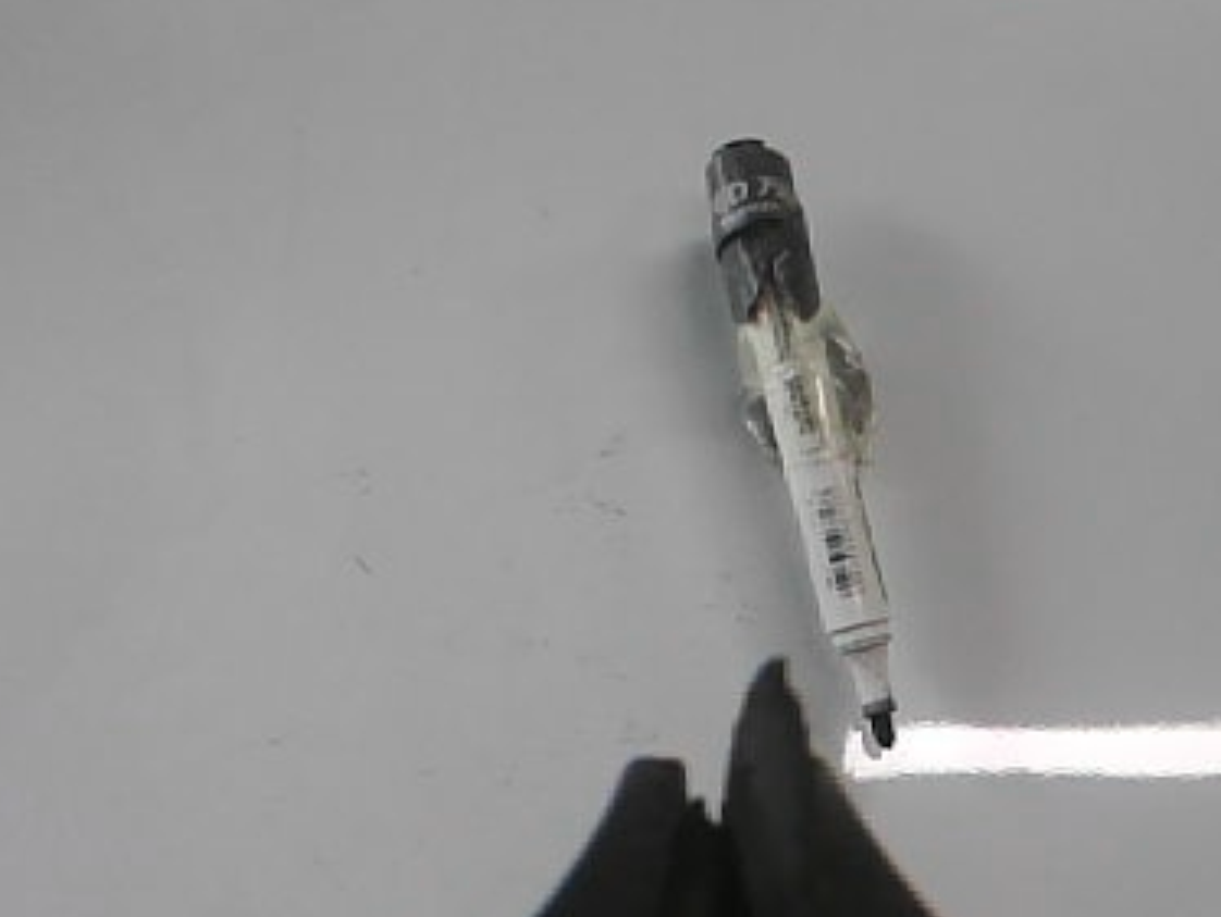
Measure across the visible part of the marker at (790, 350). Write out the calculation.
Actual size ≈ 11.1 cm
Endpoints: (717, 148), (890, 623)
Size in pixels = √((890 - 717)² + (623 - 148)²) = 506 px
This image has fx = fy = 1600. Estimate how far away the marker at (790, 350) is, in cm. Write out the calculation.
Distance from the camera = focal length · actual size / size in pixels = 1600 · 11.1 / 506 = 35.1 cm
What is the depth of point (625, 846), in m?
0.10
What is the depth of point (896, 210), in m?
0.38
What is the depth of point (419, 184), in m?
0.38
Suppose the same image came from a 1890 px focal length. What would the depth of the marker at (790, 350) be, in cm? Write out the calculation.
Distance from the camera = focal length · actual size / size in pixels = 1890 · 11.1 / 506 = 41.5 cm
